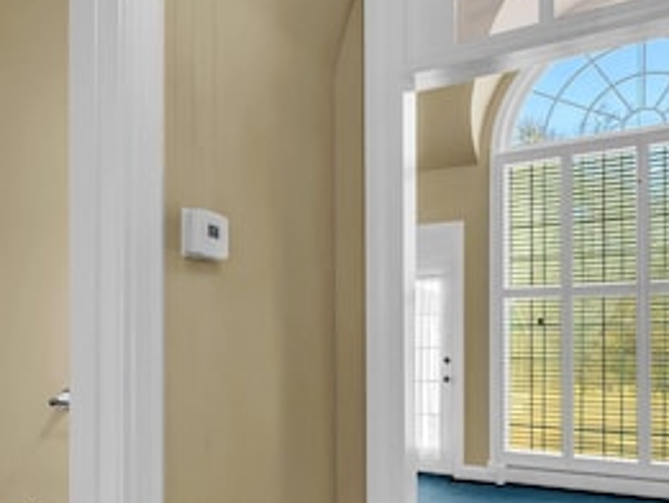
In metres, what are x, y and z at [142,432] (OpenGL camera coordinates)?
(-0.32, -0.30, -1.12)

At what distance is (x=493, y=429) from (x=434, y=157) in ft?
7.73

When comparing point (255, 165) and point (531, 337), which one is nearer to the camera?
point (255, 165)

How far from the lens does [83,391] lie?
3.62ft

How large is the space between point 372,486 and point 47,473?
114 cm

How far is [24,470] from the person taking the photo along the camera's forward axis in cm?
228

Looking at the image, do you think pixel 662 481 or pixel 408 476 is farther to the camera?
pixel 662 481

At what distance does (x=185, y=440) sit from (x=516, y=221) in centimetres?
553

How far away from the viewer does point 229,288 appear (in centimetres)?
144

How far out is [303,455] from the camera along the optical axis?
173 centimetres

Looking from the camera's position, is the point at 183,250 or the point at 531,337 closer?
the point at 183,250

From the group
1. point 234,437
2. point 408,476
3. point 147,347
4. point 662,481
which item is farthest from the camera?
point 662,481

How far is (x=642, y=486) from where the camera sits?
583 cm

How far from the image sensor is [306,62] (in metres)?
1.84

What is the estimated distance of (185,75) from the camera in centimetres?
135

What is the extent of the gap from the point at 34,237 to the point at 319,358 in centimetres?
118

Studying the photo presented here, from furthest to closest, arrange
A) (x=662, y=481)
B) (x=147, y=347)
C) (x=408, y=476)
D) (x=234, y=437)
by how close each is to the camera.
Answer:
(x=662, y=481) → (x=408, y=476) → (x=234, y=437) → (x=147, y=347)

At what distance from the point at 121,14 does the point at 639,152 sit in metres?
5.62

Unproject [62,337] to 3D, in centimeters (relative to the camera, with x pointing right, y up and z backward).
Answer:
(-91, -28, -227)

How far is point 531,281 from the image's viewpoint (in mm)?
6415

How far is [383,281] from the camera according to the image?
1.91 meters

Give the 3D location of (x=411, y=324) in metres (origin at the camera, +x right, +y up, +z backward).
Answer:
(0.18, -0.20, -1.97)

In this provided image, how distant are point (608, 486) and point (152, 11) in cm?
567
